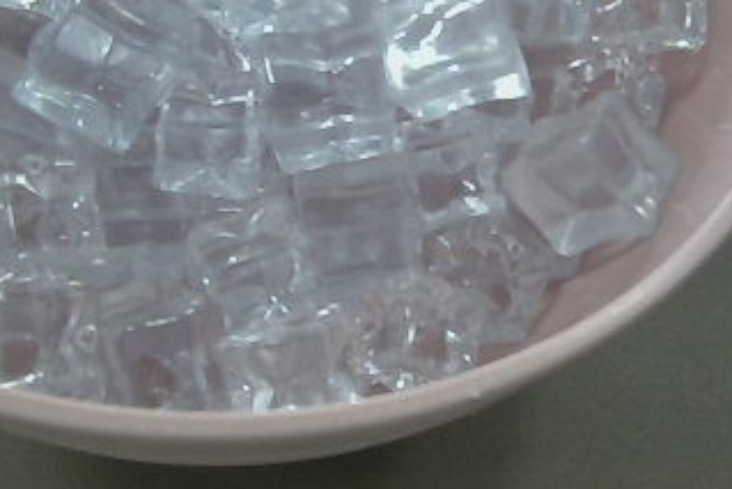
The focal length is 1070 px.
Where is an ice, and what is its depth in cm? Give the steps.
Pixel: (590, 175)
Opposite edges: (542, 120), (643, 236)
Size in pixels = √((643 − 542)² + (236 − 120)²) = 154 px
True size ≈ 3.0 cm
Depth = focal length × true size / size in pixels = 1070 × 3.0 / 154 = 20.8 cm
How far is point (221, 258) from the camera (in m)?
0.191
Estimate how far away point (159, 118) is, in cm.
19.7
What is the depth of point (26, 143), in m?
0.191
